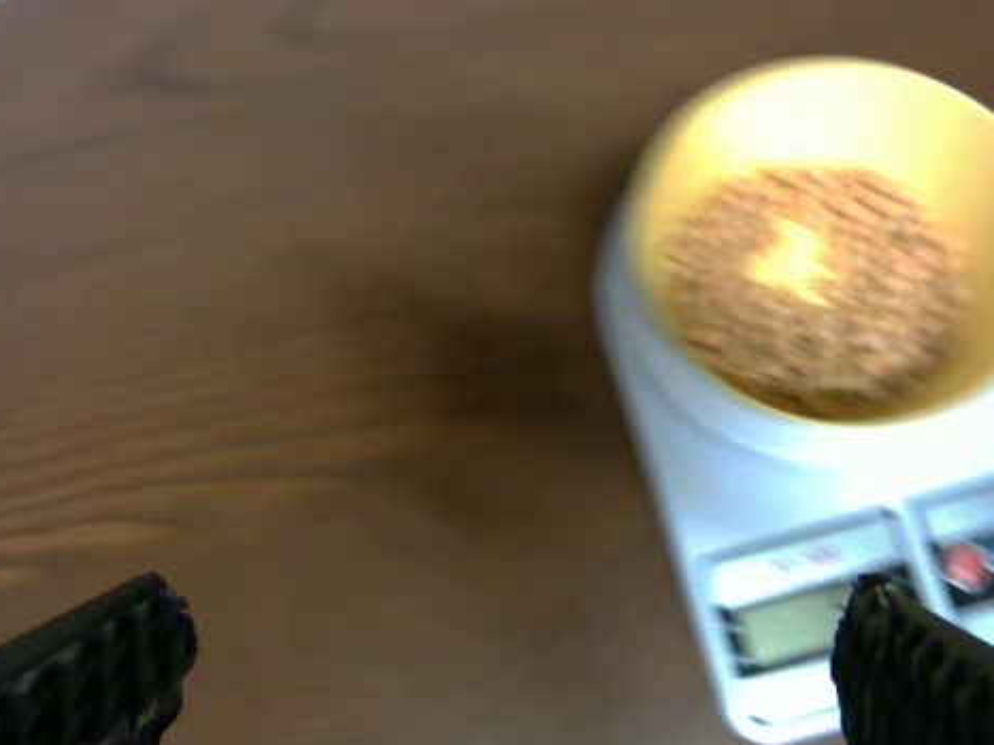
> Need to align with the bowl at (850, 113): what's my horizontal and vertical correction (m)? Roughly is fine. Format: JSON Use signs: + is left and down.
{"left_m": -0.11, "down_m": -0.05}
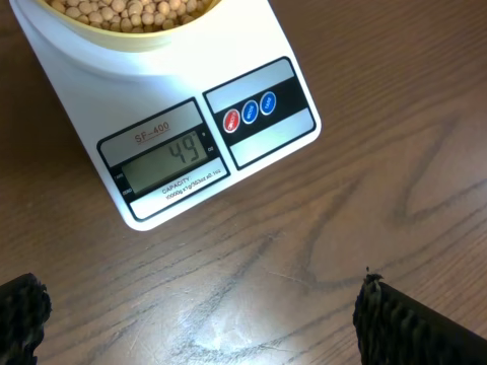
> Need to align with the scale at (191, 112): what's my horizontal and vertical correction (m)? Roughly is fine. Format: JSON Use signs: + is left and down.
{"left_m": 0.01, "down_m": -0.02}
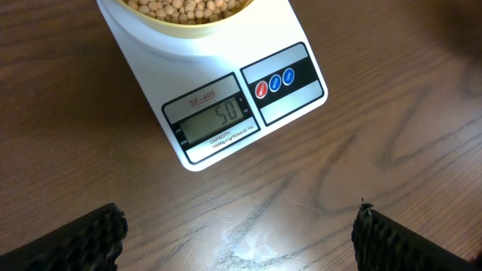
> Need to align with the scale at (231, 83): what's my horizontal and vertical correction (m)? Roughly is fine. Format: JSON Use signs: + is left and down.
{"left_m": 0.01, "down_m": -0.02}
